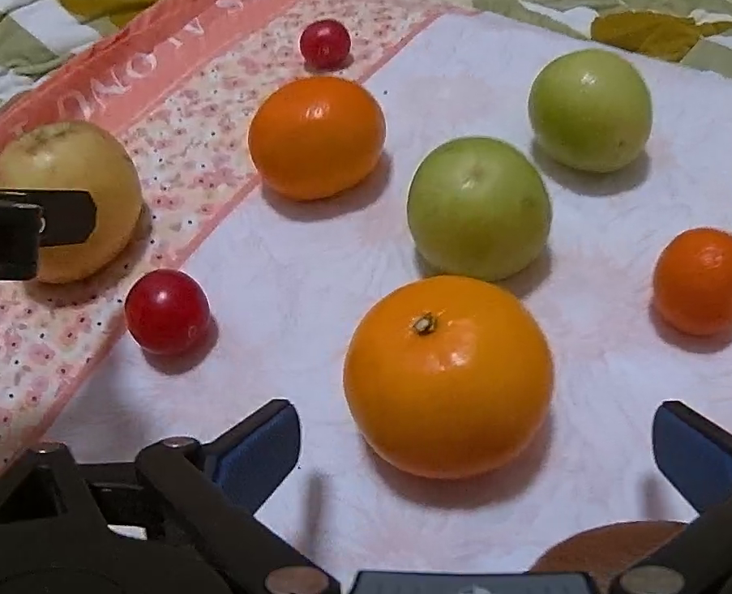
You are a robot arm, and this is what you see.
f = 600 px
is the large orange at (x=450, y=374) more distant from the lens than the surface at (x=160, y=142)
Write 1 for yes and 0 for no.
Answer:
0
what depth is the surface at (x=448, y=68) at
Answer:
It's 321 millimetres away.
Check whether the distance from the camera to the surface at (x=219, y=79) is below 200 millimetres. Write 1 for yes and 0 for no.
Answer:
0
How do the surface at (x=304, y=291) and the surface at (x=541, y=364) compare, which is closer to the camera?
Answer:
The surface at (x=541, y=364), I think.
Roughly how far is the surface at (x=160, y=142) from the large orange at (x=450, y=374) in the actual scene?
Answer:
They're about 233 millimetres apart.
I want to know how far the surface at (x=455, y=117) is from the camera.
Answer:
Maybe 291 millimetres.
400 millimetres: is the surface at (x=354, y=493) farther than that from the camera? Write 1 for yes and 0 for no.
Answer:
0
